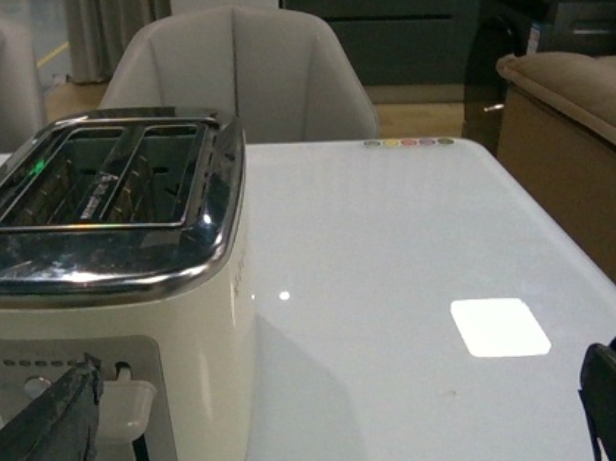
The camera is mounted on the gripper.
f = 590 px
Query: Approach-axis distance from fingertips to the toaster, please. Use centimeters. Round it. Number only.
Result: 16
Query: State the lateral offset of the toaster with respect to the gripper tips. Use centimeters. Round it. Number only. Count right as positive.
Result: -9
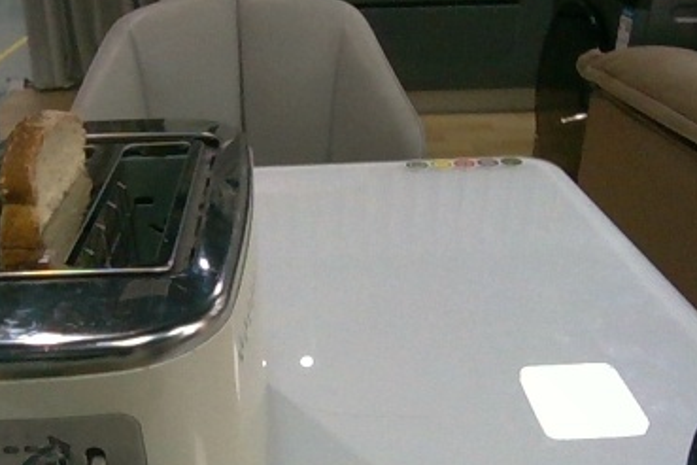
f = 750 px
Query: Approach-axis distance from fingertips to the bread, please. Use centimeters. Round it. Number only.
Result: 22
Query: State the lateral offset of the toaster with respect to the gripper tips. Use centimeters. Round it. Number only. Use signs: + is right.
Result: -6
